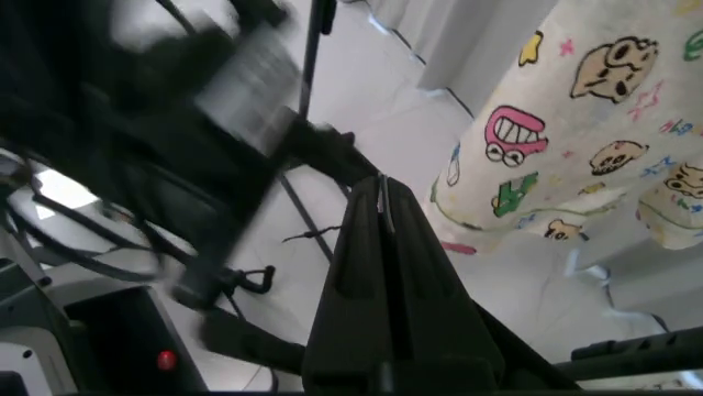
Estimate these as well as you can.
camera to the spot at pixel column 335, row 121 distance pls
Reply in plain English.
The camera is separated from the spot at pixel column 335, row 121 by 114.7 cm.
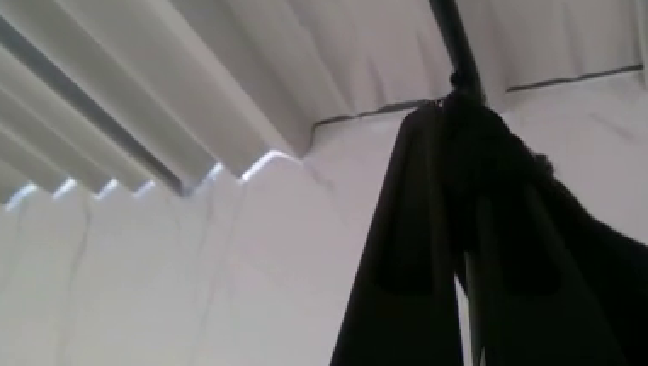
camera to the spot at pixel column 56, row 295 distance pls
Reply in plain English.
The camera is separated from the spot at pixel column 56, row 295 by 167.9 cm.
